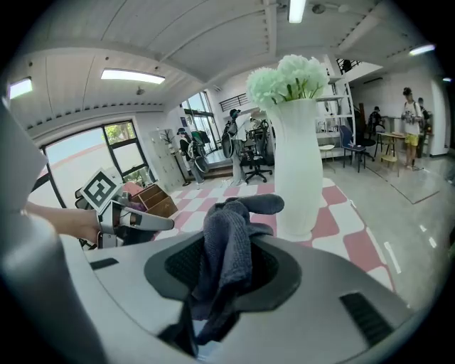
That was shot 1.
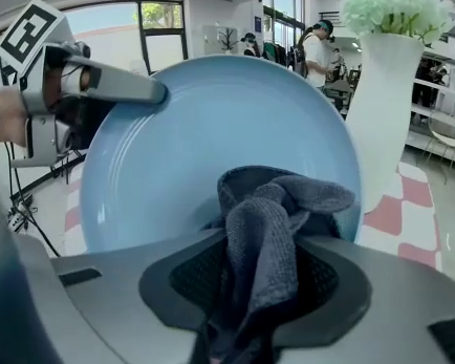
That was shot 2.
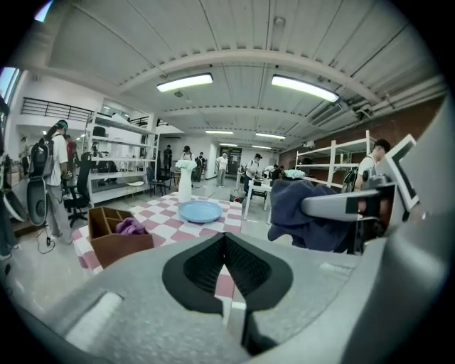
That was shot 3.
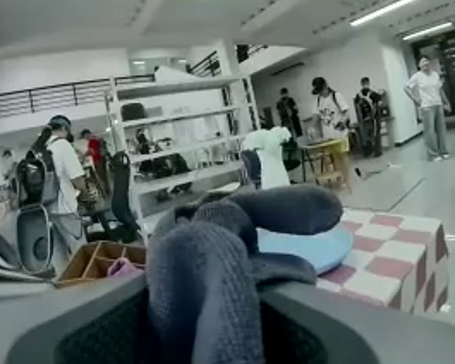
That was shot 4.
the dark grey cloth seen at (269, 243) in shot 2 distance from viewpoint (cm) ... 8.3
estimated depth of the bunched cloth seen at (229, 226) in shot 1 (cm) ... 8.3
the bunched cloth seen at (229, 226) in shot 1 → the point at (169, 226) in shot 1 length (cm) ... 17.7
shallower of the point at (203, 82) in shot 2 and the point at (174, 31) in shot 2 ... point at (203, 82) in shot 2
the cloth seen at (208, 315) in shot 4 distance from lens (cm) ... 8.3
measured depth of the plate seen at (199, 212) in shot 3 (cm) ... 60.0
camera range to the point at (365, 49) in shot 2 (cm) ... 9.0
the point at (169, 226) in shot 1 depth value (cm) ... 19.9
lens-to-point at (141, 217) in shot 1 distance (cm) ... 16.3
